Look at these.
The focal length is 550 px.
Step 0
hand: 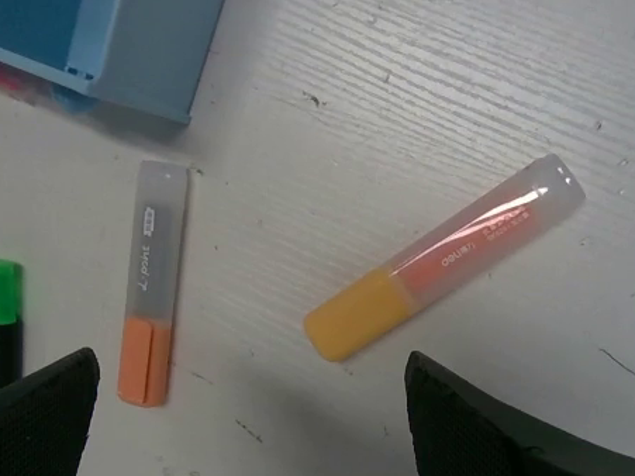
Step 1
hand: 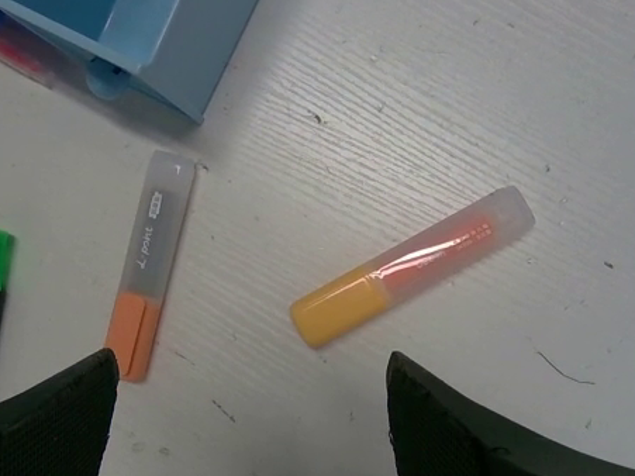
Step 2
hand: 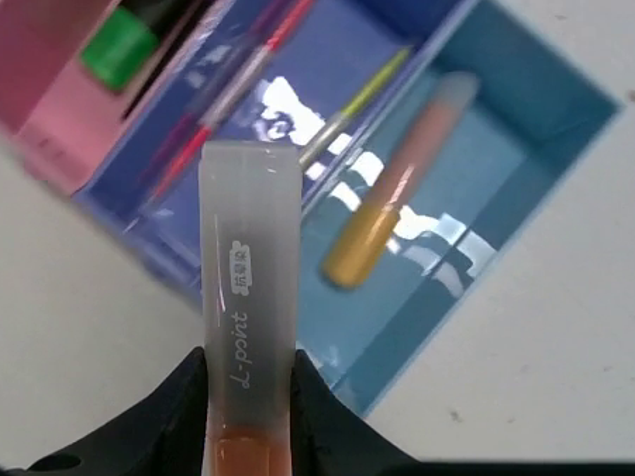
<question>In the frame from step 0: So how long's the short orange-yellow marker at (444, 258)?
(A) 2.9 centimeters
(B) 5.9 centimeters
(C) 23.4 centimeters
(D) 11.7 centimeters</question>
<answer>D</answer>
